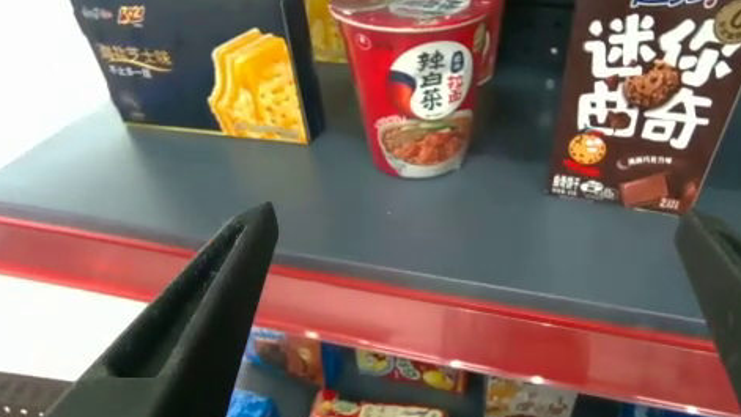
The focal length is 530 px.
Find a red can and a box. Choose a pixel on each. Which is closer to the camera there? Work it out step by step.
Red can: pixel (412, 22), depth ≈ 27.0 cm
Box: pixel (672, 19), depth ≈ 24.4 cm
Comparison: 24.4 < 27.0
Closer to the camera: box
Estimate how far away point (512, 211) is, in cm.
32.5
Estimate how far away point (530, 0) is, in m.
0.435
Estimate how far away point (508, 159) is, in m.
0.362
